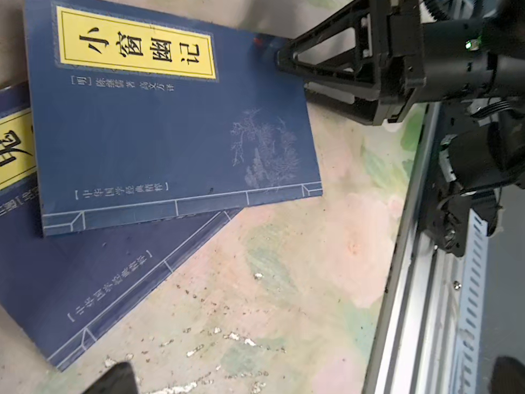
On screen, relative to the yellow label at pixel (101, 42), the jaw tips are lower.
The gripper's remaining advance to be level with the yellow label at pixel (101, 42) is 16.1 cm.
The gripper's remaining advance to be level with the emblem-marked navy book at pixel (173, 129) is 15.8 cm.
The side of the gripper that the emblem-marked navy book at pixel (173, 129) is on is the left.
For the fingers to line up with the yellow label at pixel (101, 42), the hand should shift 12.1 cm to the left.
